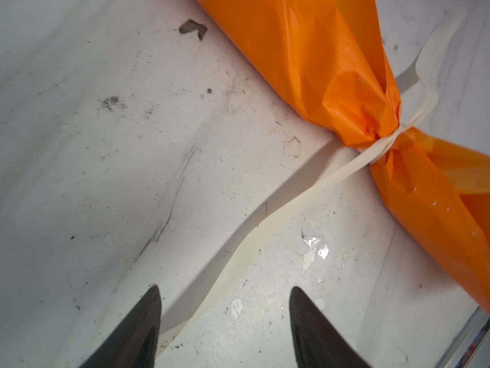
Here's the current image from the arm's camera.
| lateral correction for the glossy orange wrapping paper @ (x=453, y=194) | right: 195 millimeters |
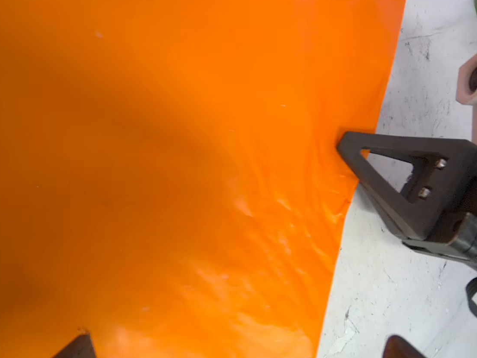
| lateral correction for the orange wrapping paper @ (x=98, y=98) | left: 61 millimeters |
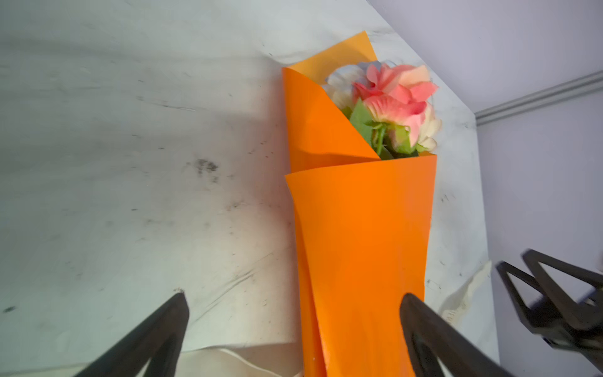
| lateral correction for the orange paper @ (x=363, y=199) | right: 63 millimeters |
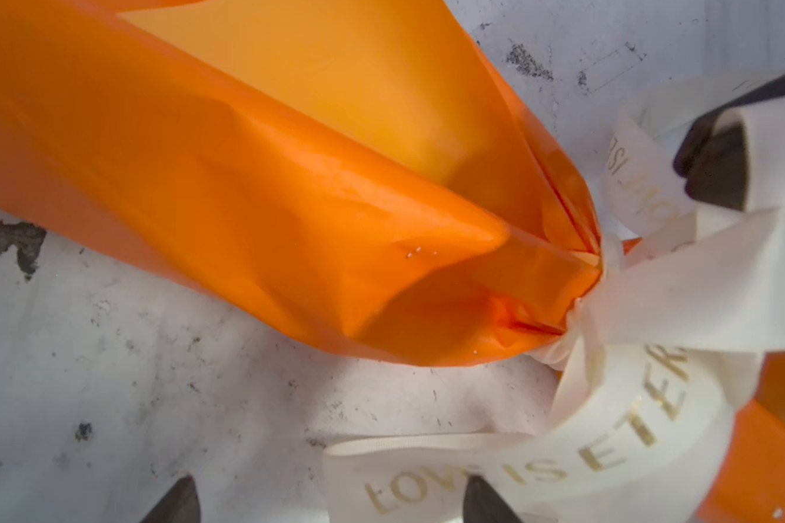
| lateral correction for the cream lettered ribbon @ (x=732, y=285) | right: 74 millimeters |
